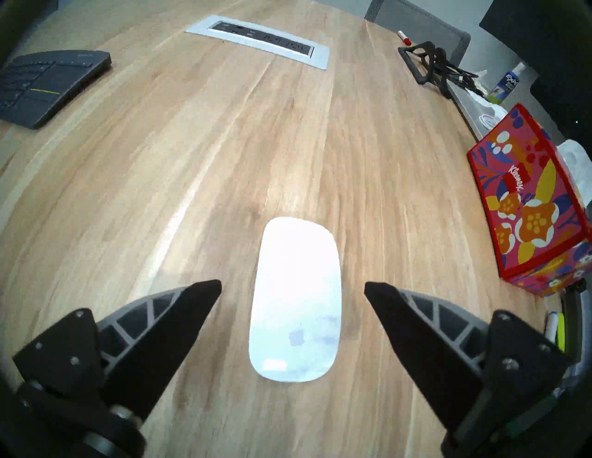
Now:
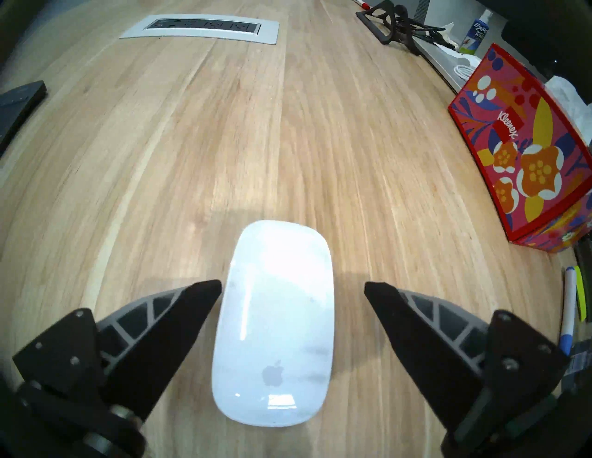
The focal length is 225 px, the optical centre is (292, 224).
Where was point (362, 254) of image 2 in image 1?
[378, 265]
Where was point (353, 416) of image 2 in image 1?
[356, 391]
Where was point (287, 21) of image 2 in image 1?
[337, 48]
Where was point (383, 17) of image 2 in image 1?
[422, 56]
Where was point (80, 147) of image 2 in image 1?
[151, 130]
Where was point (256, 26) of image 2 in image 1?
[310, 49]
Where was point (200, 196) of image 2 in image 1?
[257, 195]
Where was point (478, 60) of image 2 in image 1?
[503, 112]
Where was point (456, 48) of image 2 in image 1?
[485, 96]
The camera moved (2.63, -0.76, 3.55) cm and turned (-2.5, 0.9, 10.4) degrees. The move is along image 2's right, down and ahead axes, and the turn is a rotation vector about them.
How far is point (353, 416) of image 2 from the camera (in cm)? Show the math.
Match in image 1: (356, 391)
Lens distortion: too large to triangulate
Estimated depth ≈ 10.6 cm
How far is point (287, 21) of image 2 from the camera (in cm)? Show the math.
Match in image 1: (337, 48)
Lens distortion: too large to triangulate
Estimated depth ≈ 37.1 cm
